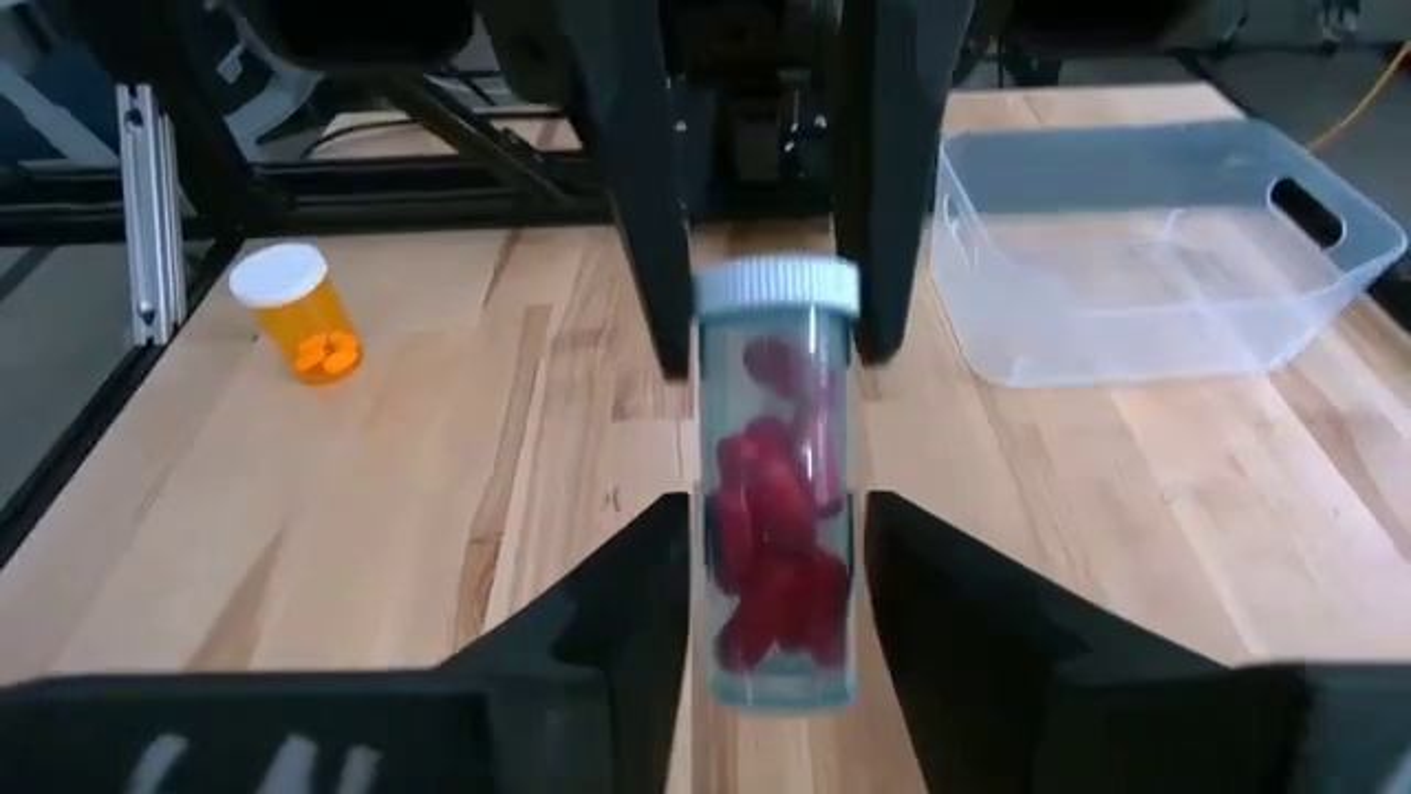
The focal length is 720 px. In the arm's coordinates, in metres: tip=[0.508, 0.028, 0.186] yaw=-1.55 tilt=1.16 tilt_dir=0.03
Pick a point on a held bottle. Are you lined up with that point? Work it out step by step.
Held bottle: pixel (777, 508)
Going straight down, the gripper lands at: (788, 516)
Offset right in the picture ~ -0.002 m
Offset up in the picture ~ -0.008 m
Picture right, in the arm's axes = (cos(yaw), sin(yaw)) = (cos(-1.55), sin(-1.55)) = (0.021, -1.000)
Picture up, in the arm's axes = (-sin(yaw), cos(yaw)) = (1.000, 0.021)
Move = offset right * picture right + offset up * picture up = -0.002 * (0.021, -1.000) + (-0.008) * (1.000, 0.021) = (-0.008, 0.002) m
Goal = tip + move = (0.508, 0.028) + (-0.008, 0.002) = (0.500, 0.030) m
Distance to move = sqrt((-0.008)**2 + 0.002**2) = 0.008 m
Lined up (within 0.02 m)? 0.008 < 0.02, so yes
